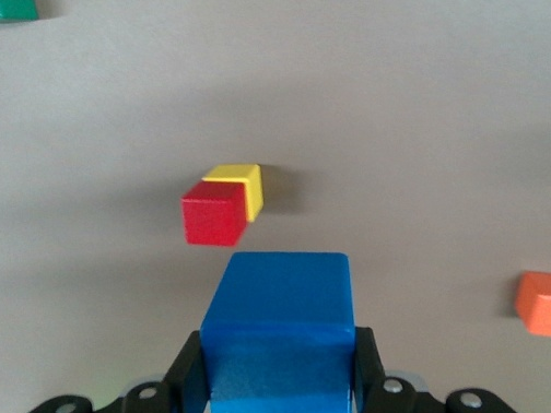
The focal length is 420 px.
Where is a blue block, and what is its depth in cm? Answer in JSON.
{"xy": [278, 328], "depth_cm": 12.9}
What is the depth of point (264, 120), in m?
0.452
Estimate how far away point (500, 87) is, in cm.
41.0
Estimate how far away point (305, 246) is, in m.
0.501
